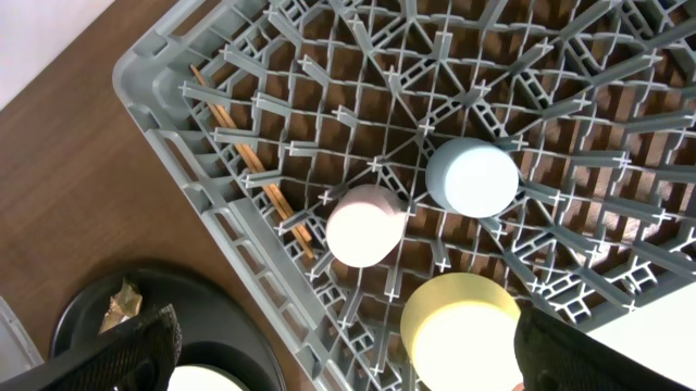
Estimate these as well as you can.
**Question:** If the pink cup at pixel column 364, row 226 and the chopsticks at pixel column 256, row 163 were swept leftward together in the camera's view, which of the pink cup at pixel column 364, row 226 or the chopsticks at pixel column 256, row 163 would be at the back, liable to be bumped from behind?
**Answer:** The pink cup.

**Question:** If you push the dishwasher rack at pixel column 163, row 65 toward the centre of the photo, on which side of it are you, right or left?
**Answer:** Left.

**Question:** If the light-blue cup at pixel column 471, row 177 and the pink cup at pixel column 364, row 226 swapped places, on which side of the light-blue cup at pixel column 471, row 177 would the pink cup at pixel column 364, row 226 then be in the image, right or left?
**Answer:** Right.

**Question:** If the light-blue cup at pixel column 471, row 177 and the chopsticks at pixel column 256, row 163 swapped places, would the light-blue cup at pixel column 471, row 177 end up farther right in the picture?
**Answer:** No.

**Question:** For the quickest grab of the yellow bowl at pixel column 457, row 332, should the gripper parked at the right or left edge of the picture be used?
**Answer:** Right.

